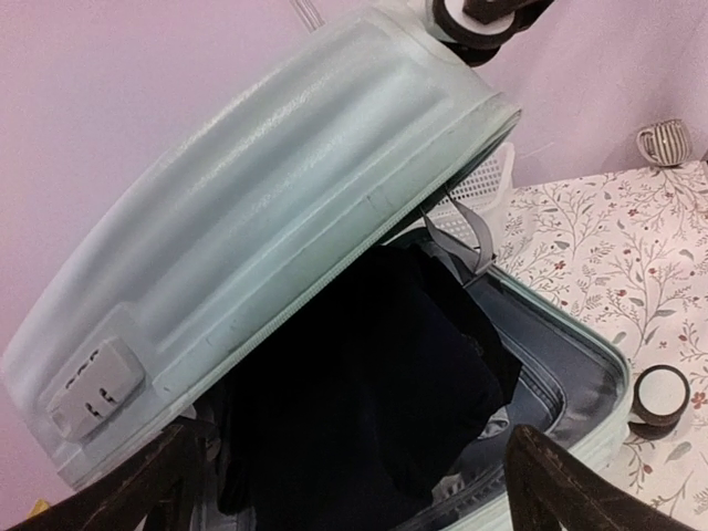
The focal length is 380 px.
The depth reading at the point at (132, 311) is 18 centimetres.
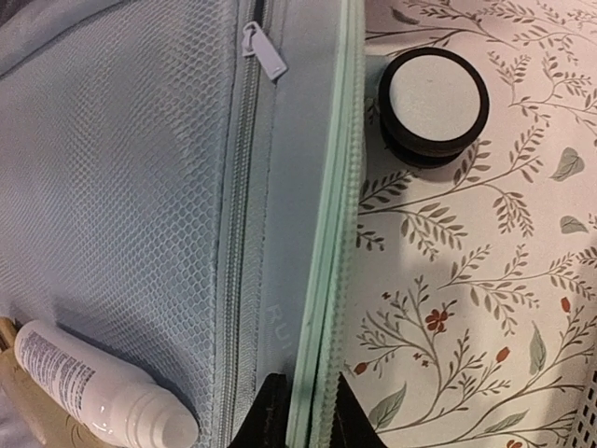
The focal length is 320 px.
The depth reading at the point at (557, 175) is 15 centimetres.
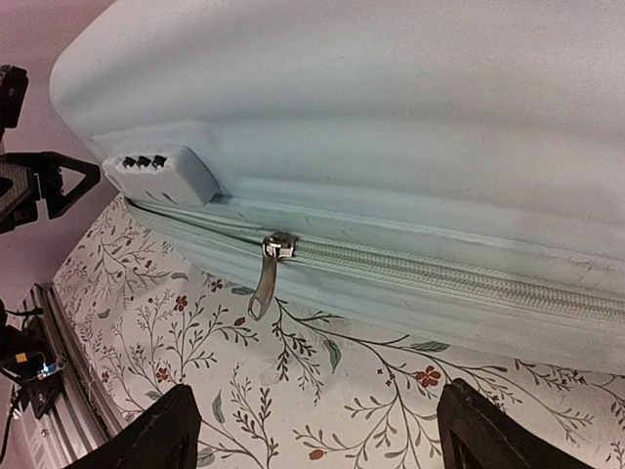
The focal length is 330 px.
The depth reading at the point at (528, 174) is 7 centimetres.
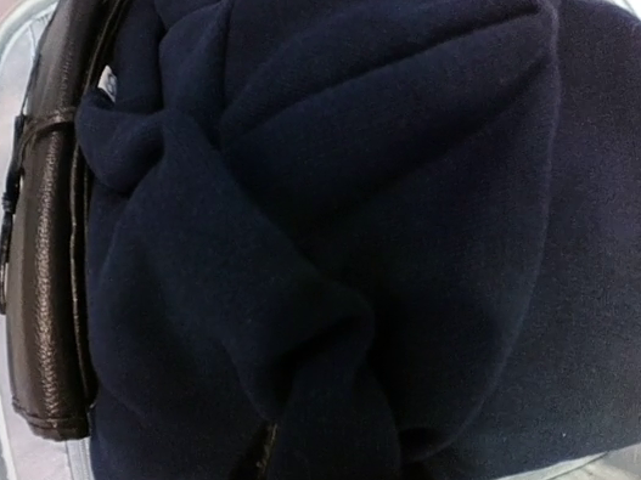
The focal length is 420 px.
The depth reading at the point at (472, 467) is 11 centimetres.
